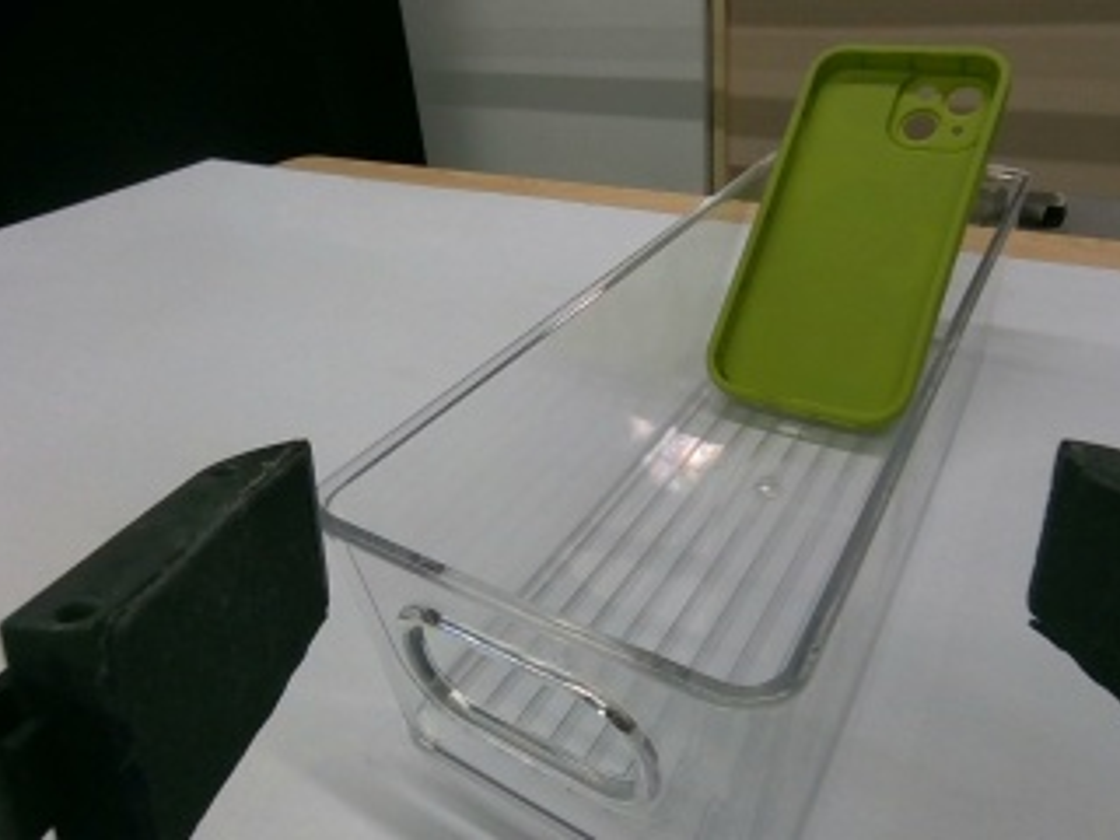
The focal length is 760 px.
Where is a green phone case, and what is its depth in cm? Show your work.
Pixel: (817, 348)
Endpoints: (768, 194), (955, 253)
Size in the image = √((955 - 768)² + (253 - 194)²) = 196 px
Actual size ≈ 7.6 cm
Depth = focal length · actual size / size in the image = 760 · 7.6 / 196 = 29.5 cm
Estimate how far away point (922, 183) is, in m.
0.286
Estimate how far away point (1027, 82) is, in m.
1.219
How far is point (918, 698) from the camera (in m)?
0.181
